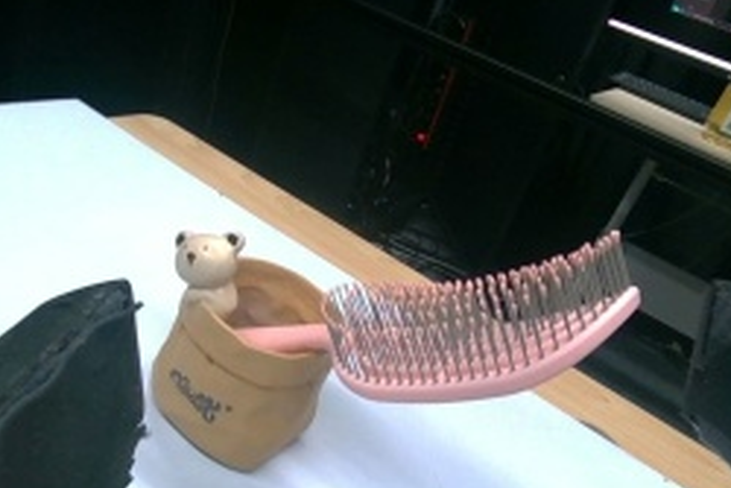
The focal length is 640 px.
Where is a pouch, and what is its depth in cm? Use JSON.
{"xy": [232, 384], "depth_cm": 28.2}
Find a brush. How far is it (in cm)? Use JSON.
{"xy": [483, 322], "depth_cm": 22.6}
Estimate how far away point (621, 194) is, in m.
1.607
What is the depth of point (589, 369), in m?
1.819
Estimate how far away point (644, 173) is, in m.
1.501
